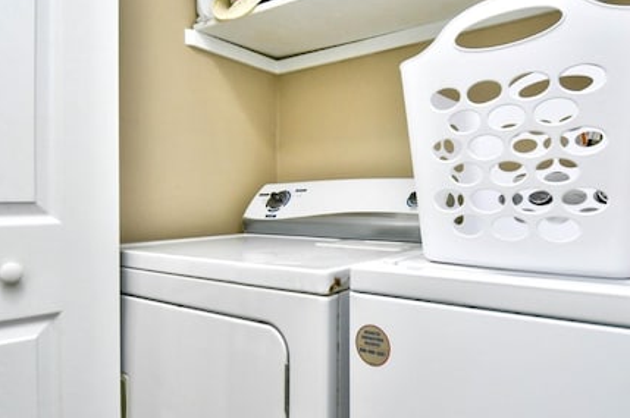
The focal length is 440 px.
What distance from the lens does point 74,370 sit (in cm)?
99

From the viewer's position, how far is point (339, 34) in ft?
4.86

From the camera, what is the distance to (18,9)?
0.90 meters

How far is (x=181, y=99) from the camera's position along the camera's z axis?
4.77ft

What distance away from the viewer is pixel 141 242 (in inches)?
53.3

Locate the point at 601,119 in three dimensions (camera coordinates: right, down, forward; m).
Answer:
(0.39, -0.12, 0.56)

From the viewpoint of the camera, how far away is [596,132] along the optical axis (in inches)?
23.1

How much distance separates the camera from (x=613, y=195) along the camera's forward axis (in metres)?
0.57

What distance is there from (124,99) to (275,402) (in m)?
0.98

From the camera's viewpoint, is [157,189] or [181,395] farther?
[157,189]

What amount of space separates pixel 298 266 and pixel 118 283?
1.63 feet

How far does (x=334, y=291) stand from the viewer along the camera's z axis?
74 cm

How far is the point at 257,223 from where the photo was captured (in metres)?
1.56

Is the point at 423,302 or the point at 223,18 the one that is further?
the point at 223,18

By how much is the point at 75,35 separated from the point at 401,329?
909 mm

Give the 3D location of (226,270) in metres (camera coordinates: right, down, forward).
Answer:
(-0.17, 0.12, 0.87)

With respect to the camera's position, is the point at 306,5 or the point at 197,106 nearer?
the point at 306,5

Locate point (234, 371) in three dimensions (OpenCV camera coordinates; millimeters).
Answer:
(-148, 306, 849)

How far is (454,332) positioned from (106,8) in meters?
1.01

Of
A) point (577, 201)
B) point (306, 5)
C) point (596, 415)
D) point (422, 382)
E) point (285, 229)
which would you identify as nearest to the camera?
point (596, 415)

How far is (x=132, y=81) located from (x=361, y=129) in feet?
2.48

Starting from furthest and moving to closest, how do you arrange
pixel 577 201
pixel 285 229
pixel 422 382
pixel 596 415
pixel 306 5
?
pixel 285 229
pixel 306 5
pixel 577 201
pixel 422 382
pixel 596 415

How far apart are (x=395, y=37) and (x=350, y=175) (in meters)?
0.51
